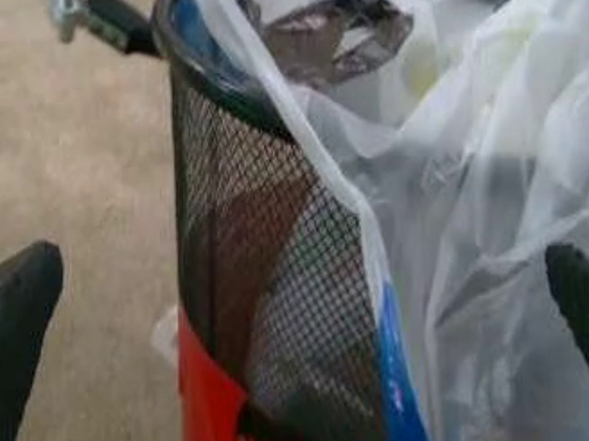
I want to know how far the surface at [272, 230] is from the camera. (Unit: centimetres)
22.8 centimetres.

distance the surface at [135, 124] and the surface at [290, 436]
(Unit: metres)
0.646 metres.

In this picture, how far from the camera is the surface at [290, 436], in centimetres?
25.2 centimetres.

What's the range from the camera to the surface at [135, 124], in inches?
32.7 inches.

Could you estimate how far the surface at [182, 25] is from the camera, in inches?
10.2 inches.

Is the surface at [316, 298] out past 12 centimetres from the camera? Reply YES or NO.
YES.

